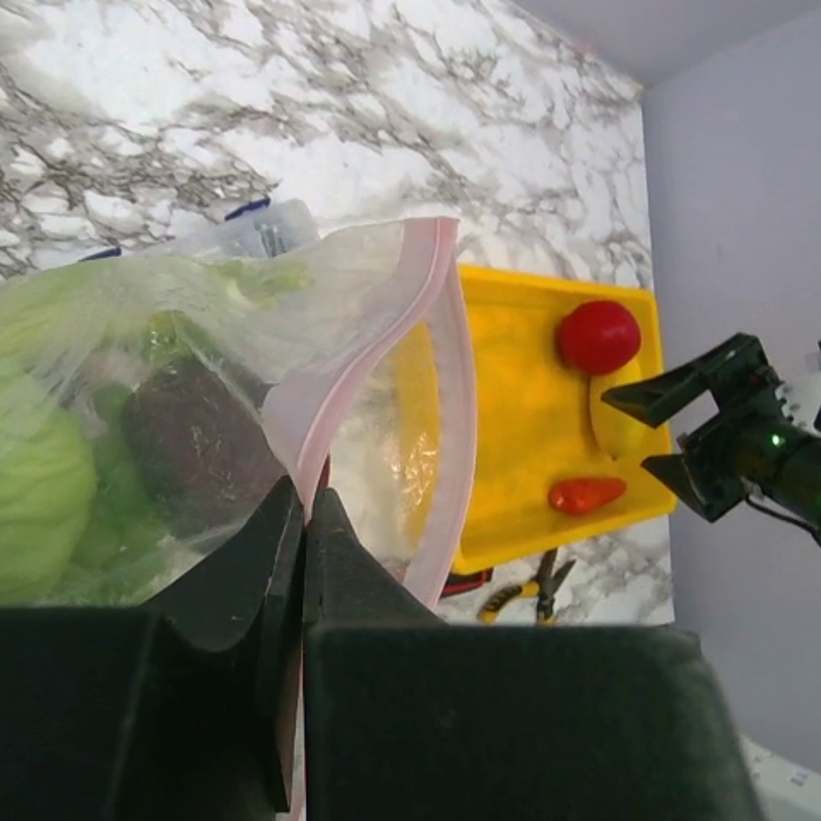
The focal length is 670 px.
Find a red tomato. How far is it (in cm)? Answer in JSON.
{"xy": [599, 332], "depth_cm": 67.2}
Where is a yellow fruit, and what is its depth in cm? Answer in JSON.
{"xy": [620, 435], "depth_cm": 72.1}
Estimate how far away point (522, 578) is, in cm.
65.6
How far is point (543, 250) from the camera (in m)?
0.728
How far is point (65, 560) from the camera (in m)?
0.224
